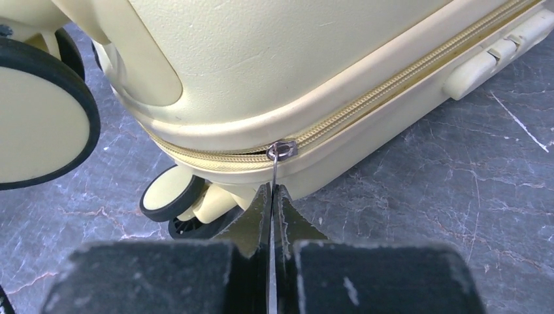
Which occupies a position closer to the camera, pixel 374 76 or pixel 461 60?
pixel 374 76

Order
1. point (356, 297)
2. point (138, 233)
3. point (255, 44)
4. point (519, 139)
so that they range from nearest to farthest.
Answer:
point (356, 297)
point (255, 44)
point (519, 139)
point (138, 233)

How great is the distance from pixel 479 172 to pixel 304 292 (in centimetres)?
25.2

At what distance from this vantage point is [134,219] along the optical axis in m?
0.28

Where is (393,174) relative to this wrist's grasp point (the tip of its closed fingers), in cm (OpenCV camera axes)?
(10.2, -0.3, 9.1)

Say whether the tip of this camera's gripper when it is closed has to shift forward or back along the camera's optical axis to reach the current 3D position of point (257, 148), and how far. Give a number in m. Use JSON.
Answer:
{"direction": "back", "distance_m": 0.019}

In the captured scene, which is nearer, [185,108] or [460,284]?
[460,284]

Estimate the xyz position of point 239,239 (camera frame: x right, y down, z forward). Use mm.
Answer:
(-10, 22, 77)

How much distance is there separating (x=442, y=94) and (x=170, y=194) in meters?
0.20

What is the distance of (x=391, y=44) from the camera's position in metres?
0.13

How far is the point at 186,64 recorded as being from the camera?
104 millimetres

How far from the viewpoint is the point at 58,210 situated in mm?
306

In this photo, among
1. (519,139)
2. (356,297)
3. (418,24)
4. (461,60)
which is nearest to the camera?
(356,297)

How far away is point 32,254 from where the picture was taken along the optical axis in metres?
0.29

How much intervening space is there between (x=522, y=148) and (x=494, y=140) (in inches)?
0.76

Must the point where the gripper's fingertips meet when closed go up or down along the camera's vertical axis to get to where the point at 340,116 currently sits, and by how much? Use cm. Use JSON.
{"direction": "up", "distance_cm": 3.6}

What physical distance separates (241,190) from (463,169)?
0.607 feet

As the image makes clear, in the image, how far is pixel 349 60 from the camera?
0.12 meters

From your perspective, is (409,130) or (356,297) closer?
(356,297)

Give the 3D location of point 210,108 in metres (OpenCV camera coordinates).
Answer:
(-0.027, -0.020, 0.116)

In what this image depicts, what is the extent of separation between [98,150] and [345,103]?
31.9 centimetres

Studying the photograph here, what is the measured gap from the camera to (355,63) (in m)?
0.12

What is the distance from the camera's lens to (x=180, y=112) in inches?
4.73

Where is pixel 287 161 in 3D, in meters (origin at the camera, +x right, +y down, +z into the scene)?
(0.005, 0.002, 0.135)

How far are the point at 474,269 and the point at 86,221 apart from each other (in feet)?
1.14

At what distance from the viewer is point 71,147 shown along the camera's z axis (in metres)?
0.14

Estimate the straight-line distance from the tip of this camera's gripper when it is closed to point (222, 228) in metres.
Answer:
0.12
